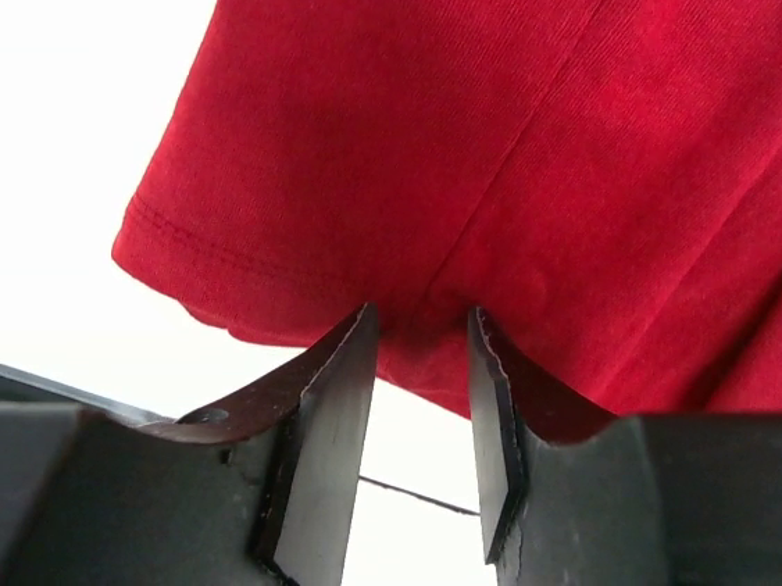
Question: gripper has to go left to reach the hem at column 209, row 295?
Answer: yes

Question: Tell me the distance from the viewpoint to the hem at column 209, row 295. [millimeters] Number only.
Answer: 138

